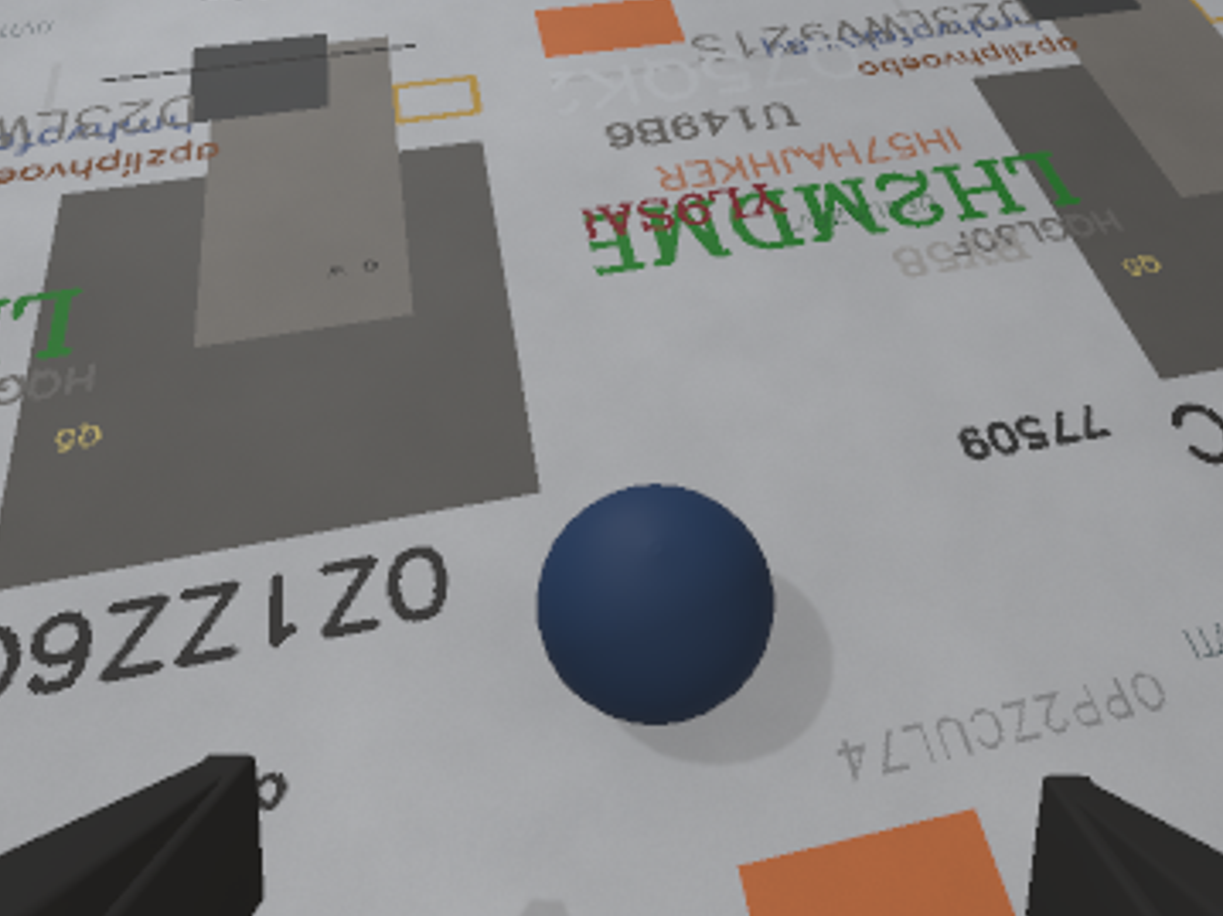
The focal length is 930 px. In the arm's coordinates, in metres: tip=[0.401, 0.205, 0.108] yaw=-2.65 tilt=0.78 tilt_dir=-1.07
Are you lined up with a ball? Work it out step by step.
Ball: pixel (655, 604)
Where the gripper would land, going straight down: (654, 902)
Gap right in the picture ≈ 0.000 m
Gap up in the picture ≈ 0.038 m
Picture right, in the arm's axes = (cos(yaw), sin(yaw)) = (cos(-2.65), sin(-2.65)) = (-0.882, -0.472)
Picture up, in the arm's axes = (-sin(yaw), cos(yaw)) = (0.472, -0.882)
Move = gap right · picture right + gap up · picture up = 0.000 · (-0.882, -0.472) + 0.038 · (0.472, -0.882) = (0.018, -0.034) m
Target = tip + move = (0.401, 0.205) + (0.018, -0.034) = (0.419, 0.171) m
Length of the move = √(0.018² + (-0.034)²) = 0.038 m
Lined up (within 0.02 m)? 0.038 ≥ 0.02, so no
